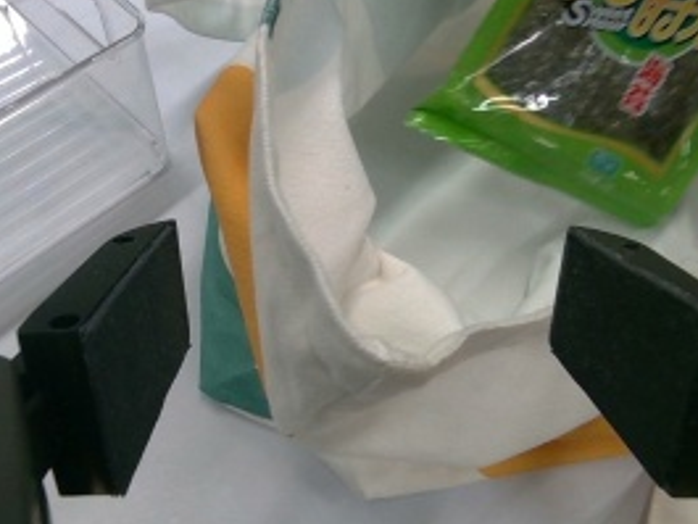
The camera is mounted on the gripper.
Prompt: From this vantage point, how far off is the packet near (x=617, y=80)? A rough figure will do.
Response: around 22 cm

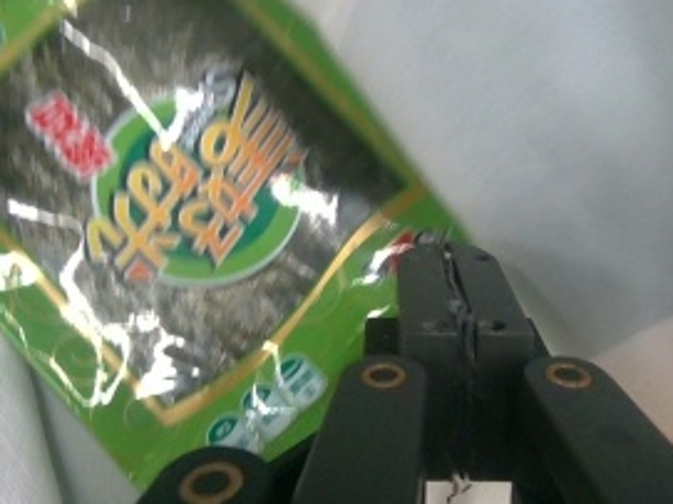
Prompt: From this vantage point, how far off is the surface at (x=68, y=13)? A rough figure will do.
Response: around 14 cm

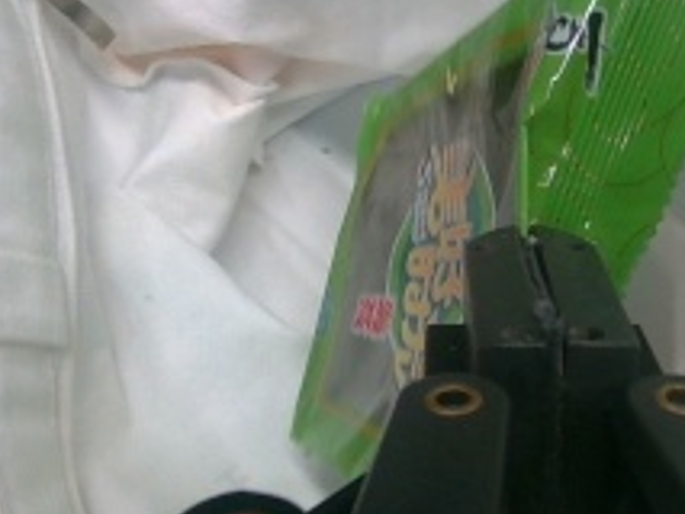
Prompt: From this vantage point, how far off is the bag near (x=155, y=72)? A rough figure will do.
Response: around 29 cm

